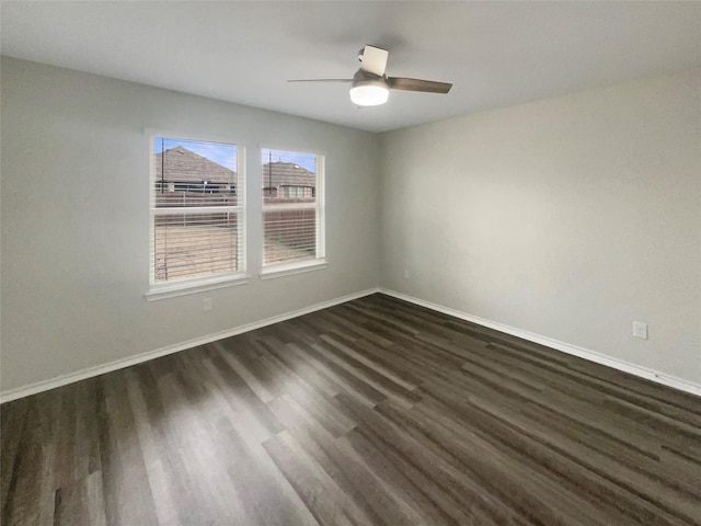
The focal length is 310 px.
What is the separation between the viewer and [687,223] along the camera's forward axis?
2.40m

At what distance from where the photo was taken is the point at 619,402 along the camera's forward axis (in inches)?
91.5

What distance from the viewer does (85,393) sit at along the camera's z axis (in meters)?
2.40

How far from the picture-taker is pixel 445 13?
66.3 inches

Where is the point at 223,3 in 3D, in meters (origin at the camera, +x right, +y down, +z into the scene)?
(-0.67, -1.37, 1.63)

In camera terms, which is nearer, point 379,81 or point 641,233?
point 379,81

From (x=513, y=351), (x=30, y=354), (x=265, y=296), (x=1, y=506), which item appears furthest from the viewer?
(x=265, y=296)

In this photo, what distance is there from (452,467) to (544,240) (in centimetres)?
247

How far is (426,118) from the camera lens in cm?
386

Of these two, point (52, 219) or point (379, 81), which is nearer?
point (379, 81)

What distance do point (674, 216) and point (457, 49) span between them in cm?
217

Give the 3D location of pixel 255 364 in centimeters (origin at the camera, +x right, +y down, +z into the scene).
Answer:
(-88, 94, 286)

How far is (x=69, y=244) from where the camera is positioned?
8.18 ft

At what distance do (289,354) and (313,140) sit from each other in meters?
2.65

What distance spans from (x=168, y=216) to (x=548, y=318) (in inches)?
158

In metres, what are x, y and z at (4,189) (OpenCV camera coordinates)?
(-2.48, -0.53, 2.21)

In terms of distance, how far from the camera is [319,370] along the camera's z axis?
109 inches

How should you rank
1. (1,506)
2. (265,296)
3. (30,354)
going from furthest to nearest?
(265,296) → (30,354) → (1,506)

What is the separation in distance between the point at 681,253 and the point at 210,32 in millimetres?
3761

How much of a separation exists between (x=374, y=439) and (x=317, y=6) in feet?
8.25

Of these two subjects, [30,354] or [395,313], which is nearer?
[30,354]

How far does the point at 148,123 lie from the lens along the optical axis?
278cm

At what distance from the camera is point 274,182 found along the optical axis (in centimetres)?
376
